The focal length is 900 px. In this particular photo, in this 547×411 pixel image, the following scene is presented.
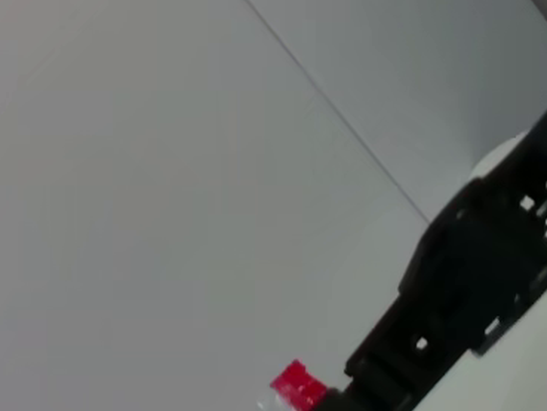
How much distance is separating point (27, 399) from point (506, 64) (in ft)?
2.371

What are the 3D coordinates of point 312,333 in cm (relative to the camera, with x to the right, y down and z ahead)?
(2.9, 9.6, 67.6)

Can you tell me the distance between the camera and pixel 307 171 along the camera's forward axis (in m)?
0.744

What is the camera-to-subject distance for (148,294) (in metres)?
0.583

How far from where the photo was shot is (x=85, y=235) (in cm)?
56.6

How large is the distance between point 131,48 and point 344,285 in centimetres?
24.8

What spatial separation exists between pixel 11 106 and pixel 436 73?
49.6cm

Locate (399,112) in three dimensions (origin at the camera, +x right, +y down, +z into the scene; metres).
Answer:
(0.116, -0.086, 0.860)

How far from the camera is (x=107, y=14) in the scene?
655 mm

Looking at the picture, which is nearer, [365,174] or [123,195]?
[123,195]

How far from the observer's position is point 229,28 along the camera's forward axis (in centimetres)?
74.4

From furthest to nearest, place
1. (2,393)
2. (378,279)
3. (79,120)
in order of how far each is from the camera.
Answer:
(378,279), (79,120), (2,393)

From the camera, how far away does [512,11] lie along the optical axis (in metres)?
1.098

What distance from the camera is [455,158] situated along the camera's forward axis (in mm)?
896

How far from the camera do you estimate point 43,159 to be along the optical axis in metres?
0.566

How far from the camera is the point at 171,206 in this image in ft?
2.055

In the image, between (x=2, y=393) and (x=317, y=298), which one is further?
(x=317, y=298)

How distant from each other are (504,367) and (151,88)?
327 mm

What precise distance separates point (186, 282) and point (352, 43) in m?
0.340

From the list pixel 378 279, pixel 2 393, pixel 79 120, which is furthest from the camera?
pixel 378 279

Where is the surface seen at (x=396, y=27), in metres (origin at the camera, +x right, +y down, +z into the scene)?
(0.119, -0.173, 0.912)

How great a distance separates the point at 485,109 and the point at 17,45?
54.4 cm
